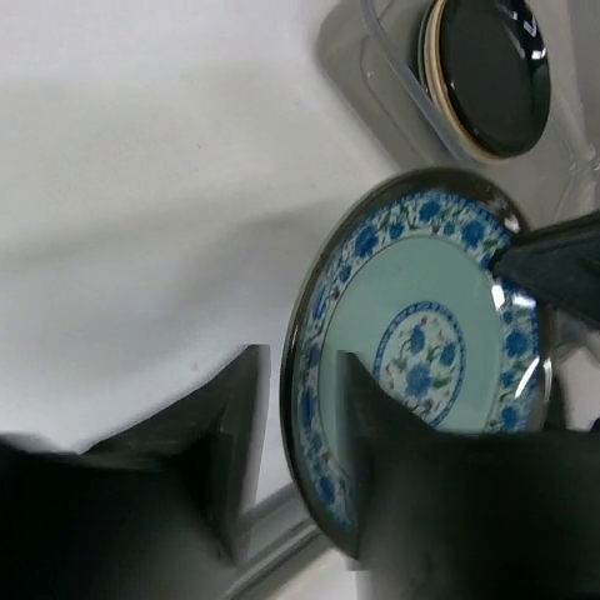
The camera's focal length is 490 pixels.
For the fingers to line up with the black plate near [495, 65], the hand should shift 0.155 meters to the right.
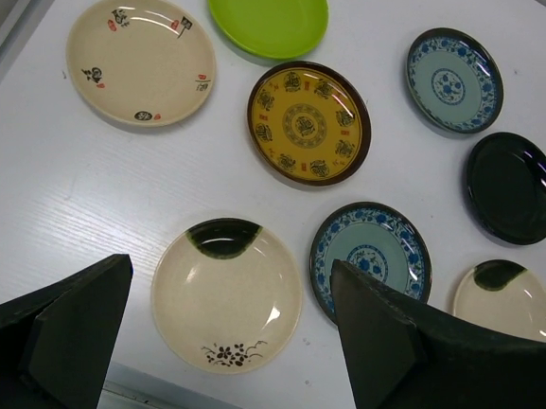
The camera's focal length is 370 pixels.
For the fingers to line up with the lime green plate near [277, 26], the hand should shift 0.044 meters to the right.
